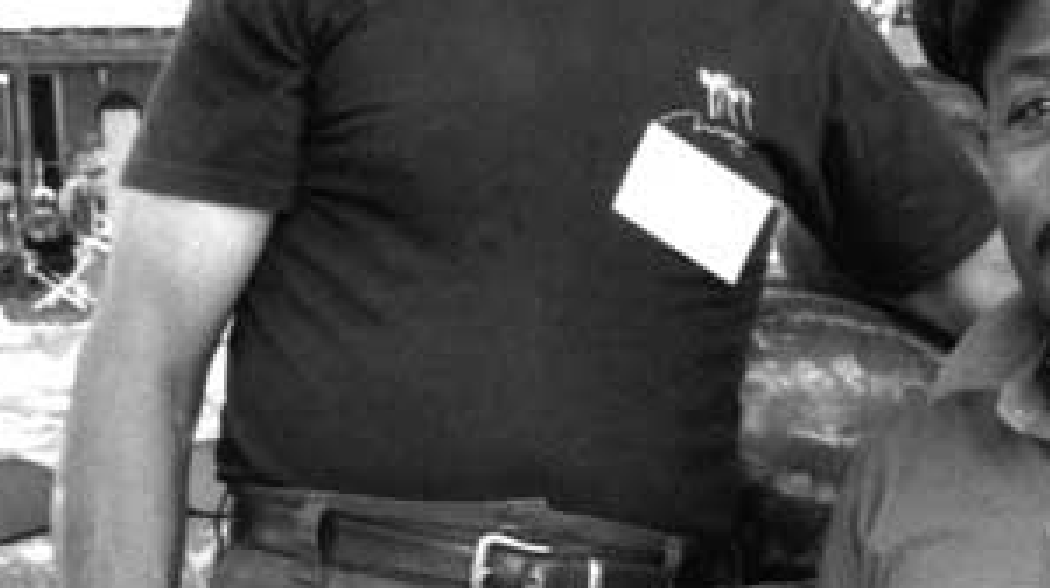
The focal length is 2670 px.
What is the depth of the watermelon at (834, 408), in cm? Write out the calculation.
Endpoints: (910, 325), (755, 571)
True span: about 35.9 cm
Span in pixels = sqrt((910 - 755)^2 + (571 - 325)^2) = 291 px
Distance from the camera = focal length * true span / span in pixels = 2670 * 35.9 / 291 = 329.4 cm
